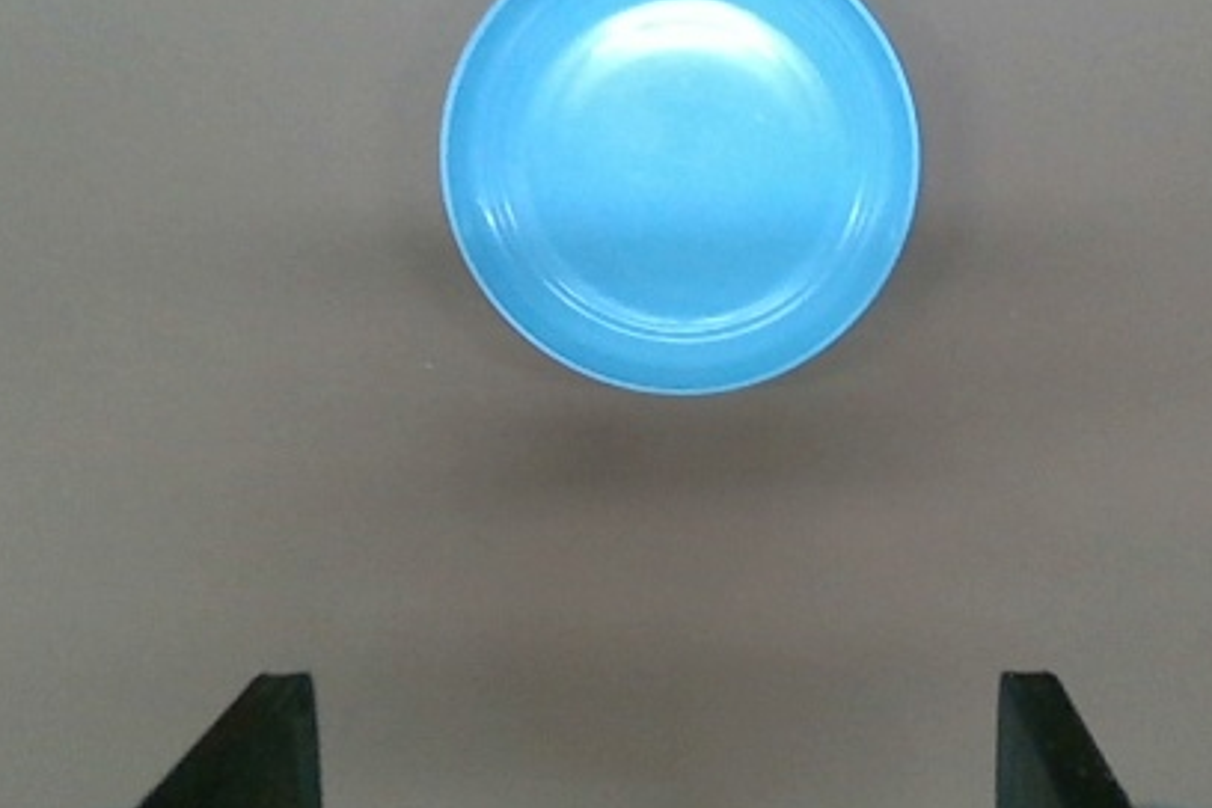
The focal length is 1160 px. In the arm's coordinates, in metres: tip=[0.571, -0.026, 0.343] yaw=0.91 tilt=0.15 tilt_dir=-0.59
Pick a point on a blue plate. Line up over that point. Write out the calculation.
Blue plate: pixel (681, 123)
Where the gripper would land: (700, 220)
Offset right in the image ≈ -0.006 m
Offset up in the image ≈ 0.042 m
Image right, in the arm's axes = (cos(yaw), sin(yaw)) = (cos(0.91), sin(0.91)) = (0.614, 0.790)
Image up, in the arm's axes = (-sin(yaw), cos(yaw)) = (-0.790, 0.614)
Move = offset right × image right + offset up × image up = -0.006 × (0.614, 0.790) + 0.042 × (-0.790, 0.614) = (-0.037, 0.021) m
Goal = tip + move = (0.571, -0.026) + (-0.037, 0.021) = (0.534, -0.005) m
Distance to move = √((-0.037)² + 0.021²) = 0.043 m
Already lined up (within 0.02 m)? 0.043 ≥ 0.02, so no
